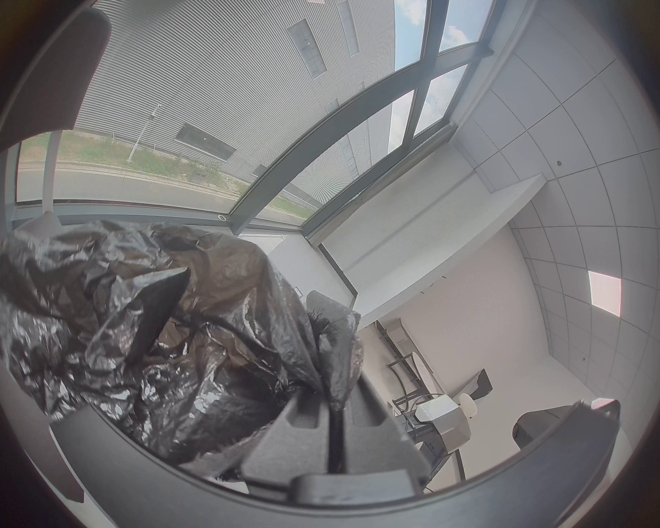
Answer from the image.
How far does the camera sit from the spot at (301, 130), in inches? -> I'd say 40.5 in.
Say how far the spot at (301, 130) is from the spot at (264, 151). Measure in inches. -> approx 11.6 in
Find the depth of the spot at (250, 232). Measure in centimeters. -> It's roughly 152.6 cm from the lens.
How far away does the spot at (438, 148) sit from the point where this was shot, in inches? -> Estimated at 90.5 in.
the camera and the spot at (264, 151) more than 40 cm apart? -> Yep
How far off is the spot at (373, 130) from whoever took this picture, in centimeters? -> Somewhere near 147.9 cm.
